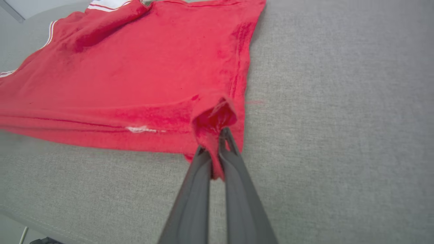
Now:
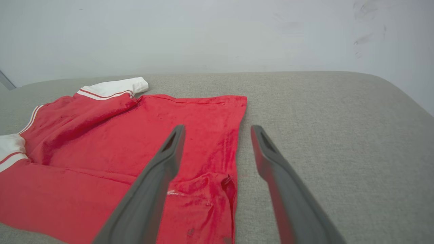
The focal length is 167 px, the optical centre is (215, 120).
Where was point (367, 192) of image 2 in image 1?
[384, 80]
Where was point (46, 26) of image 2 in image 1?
out of view
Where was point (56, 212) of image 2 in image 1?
[87, 99]
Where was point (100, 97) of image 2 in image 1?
[111, 9]
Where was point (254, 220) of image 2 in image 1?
[264, 99]
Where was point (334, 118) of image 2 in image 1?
[364, 16]
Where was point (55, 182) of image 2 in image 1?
[81, 78]
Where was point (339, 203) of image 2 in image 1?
[353, 87]
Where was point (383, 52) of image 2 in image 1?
out of view
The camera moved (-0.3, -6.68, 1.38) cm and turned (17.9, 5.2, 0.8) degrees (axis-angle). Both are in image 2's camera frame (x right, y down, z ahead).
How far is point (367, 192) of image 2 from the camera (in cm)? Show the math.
Same point in image 1: (384, 80)
Lens distortion: too large to triangulate
Depth: about 17.2 cm
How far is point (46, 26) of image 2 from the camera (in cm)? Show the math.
Same point in image 1: out of view, so can't triangulate
Depth: about 55.4 cm
